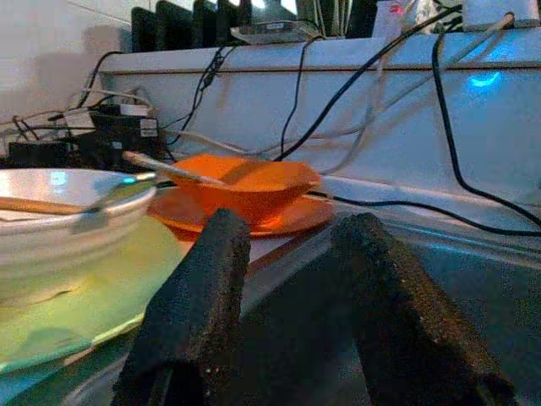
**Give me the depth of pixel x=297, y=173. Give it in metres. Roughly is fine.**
0.44 m

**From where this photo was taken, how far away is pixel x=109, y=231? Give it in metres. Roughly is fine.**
0.20 m

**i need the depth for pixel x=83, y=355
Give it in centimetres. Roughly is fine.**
17 cm

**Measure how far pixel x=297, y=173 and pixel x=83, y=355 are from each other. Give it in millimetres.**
323 mm

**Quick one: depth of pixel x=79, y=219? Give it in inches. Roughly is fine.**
7 in

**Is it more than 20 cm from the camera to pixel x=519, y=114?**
yes

